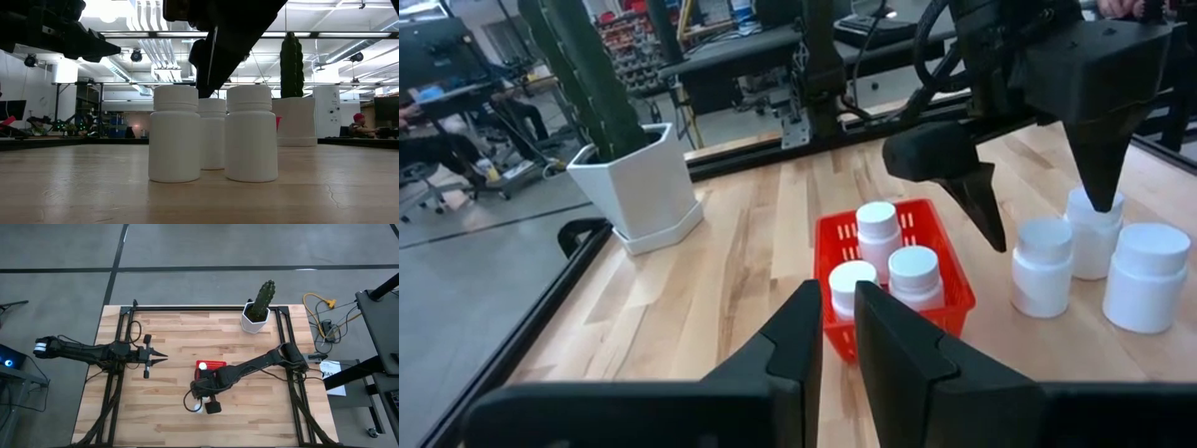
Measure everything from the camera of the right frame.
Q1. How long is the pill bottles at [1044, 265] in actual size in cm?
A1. 7.9 centimetres

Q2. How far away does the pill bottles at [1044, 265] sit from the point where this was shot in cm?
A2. 29.1 centimetres

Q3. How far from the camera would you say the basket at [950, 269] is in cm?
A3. 30.9 centimetres

